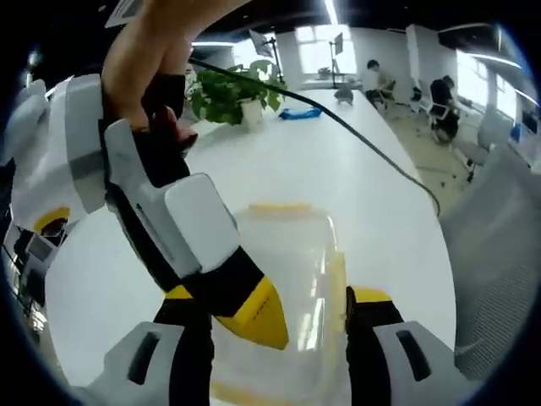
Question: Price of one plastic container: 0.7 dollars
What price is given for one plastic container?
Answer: 0.7 dollars

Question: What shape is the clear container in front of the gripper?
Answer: It is roughly rectangular with rounded corners.

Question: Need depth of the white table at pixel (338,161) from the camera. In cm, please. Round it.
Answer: 37

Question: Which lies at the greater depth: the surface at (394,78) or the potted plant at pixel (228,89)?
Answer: surface at (394,78)

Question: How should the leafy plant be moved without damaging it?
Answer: Hold it by its pot and lift it gently, keeping clear of the leaves.

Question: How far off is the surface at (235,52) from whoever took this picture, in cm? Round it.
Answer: 385

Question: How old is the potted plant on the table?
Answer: The photo can't show how old the plant is.

